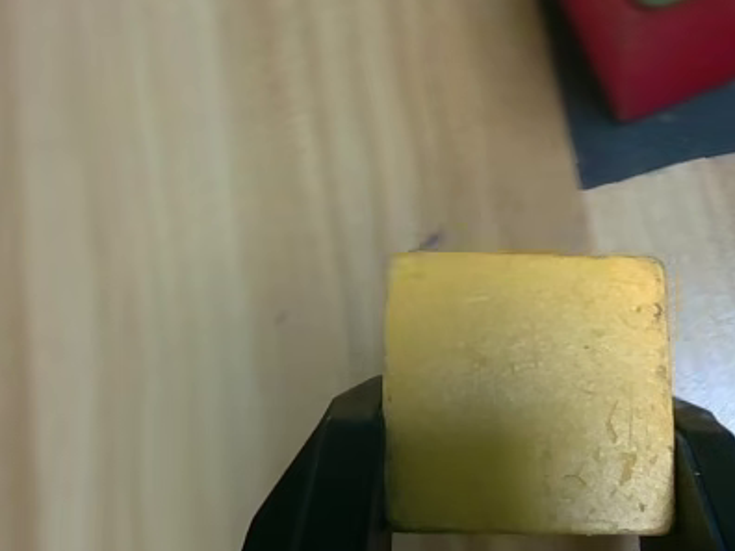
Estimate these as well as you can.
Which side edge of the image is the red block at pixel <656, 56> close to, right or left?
Right.
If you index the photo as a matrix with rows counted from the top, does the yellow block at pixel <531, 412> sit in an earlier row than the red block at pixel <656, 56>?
No.
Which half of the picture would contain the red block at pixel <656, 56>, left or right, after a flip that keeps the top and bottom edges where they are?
Left.
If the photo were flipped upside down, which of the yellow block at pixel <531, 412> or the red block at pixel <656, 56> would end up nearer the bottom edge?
The red block.
